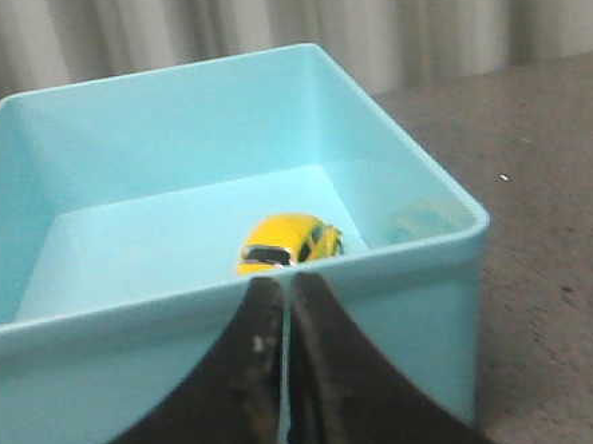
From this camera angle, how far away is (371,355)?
8.5cm

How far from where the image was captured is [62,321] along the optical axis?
0.717 ft

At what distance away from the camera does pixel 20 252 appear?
43.2 centimetres

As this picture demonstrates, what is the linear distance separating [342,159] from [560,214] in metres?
0.147

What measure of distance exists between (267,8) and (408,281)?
48.7cm

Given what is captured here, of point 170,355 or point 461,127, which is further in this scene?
point 461,127

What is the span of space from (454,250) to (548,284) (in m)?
0.169

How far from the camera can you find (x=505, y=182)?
490mm

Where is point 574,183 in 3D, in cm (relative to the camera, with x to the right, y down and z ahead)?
(19.8, -2.8, 47.8)

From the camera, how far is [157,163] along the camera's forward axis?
0.519m

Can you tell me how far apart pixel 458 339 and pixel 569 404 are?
0.272 feet

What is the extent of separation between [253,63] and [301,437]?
43.8 cm

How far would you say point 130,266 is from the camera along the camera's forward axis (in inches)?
17.27

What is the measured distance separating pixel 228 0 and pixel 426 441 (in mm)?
652

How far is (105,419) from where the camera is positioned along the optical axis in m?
0.242

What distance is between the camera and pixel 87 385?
233 millimetres

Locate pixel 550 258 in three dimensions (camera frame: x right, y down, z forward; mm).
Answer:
(149, 21, 396)

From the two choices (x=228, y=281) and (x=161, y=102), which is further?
(x=161, y=102)

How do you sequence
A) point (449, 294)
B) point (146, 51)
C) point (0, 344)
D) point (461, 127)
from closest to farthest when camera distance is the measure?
1. point (0, 344)
2. point (449, 294)
3. point (461, 127)
4. point (146, 51)

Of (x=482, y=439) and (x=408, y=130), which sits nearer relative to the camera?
(x=482, y=439)

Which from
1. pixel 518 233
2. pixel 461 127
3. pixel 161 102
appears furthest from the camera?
pixel 461 127

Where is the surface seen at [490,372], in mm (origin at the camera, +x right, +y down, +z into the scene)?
(91, 70, 322)

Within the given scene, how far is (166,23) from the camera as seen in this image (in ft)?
2.104
